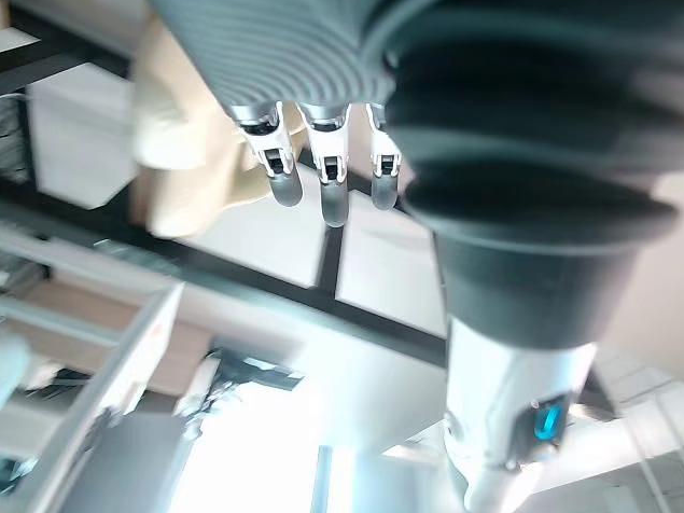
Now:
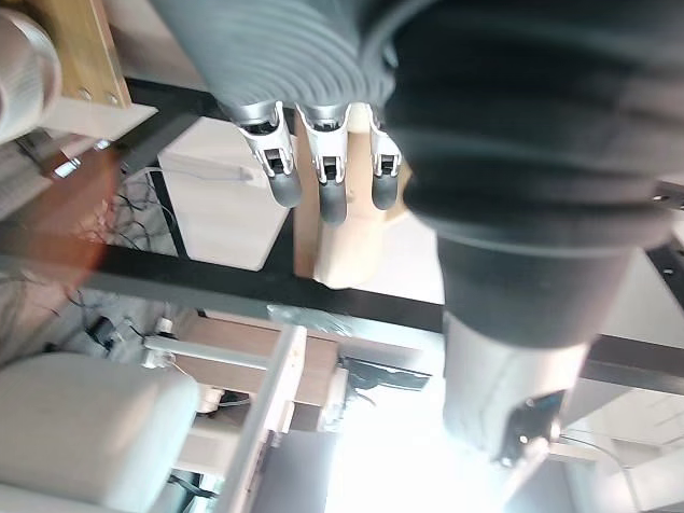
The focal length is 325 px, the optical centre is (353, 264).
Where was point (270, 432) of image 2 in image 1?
[109, 412]
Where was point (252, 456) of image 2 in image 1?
[82, 430]
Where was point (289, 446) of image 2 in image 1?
[130, 427]
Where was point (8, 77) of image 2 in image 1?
out of view
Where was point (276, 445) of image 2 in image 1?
[113, 426]
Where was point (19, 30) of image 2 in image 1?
out of view
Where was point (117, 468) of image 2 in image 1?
out of view
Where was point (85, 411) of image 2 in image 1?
out of view
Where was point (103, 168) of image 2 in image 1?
out of view
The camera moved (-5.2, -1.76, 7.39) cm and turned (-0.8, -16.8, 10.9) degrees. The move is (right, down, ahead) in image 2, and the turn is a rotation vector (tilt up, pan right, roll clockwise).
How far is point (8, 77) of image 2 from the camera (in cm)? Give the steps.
Match in image 1: out of view, so can't triangulate
Estimated depth ~ 24.6 cm
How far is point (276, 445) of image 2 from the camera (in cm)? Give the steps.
Match in image 1: (113, 426)
Lens distortion: small
With the camera's turn undone = (113, 426) rotated by (0.8, 16.8, -10.9) degrees = (265, 427)
Disparity in y = 427 - 445 = -18 px
Pixels from centre = 427 - 264 = 163 px
Depth = (focal length * move down - pixels from centre * move ahead) / disparity = (325 * (-1.76) - 163 * 7.39) / (-18) = (-572 - 1204.57) / (-18) = -1776.57 / (-18) = 98.7 cm
